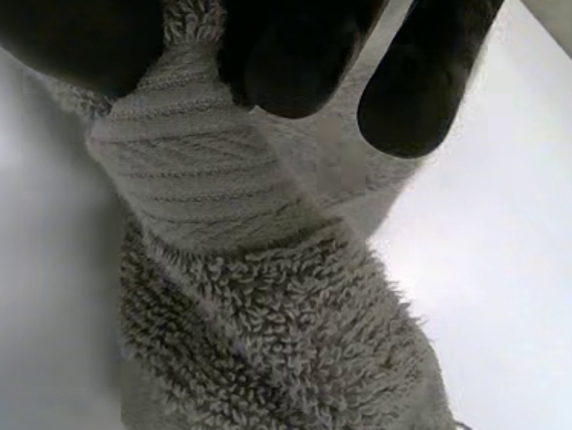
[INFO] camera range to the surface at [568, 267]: 37.8 cm.
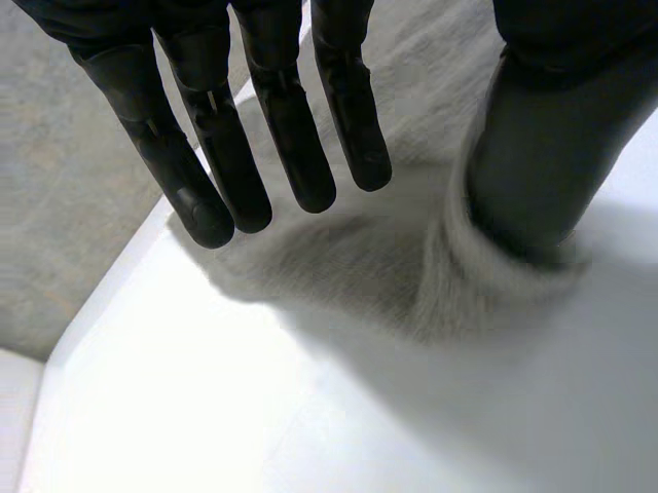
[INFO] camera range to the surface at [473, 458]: 15.6 cm.
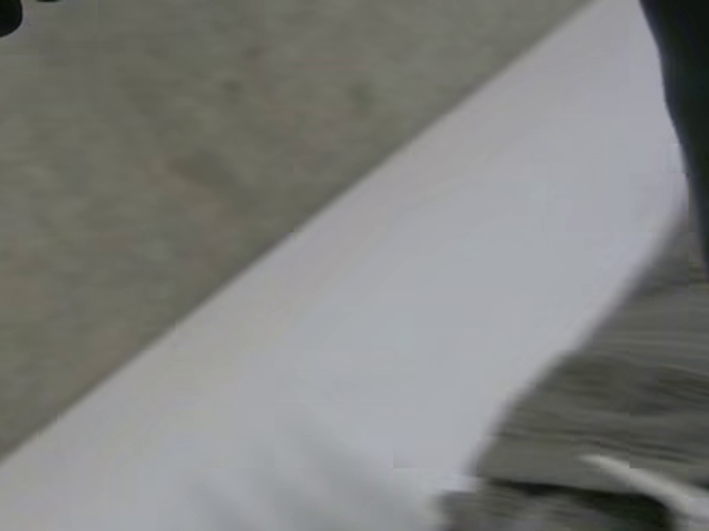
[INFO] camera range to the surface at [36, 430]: 60.2 cm.
